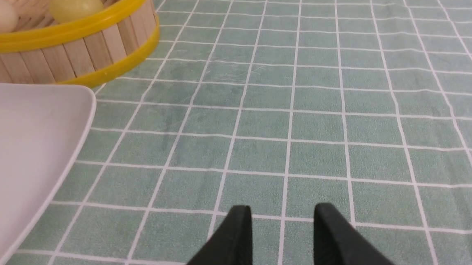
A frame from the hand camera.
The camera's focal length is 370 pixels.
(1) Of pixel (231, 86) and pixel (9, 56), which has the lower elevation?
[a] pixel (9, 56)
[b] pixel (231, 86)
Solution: b
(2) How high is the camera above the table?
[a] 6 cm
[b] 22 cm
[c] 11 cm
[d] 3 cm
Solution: b
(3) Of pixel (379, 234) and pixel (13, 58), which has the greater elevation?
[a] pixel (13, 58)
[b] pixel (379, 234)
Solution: a
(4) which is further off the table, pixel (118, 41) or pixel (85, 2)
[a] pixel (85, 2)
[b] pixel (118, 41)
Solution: a
